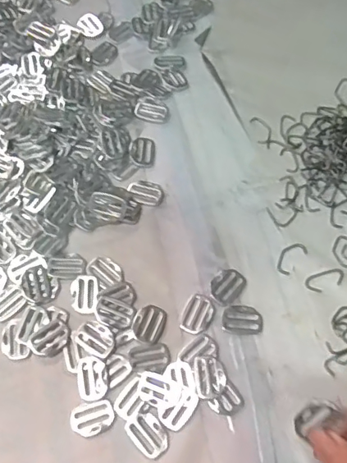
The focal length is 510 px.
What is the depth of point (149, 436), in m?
0.388
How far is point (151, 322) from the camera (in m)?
0.423
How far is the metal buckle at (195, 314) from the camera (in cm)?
42.8
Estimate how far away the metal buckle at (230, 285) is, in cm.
43.9
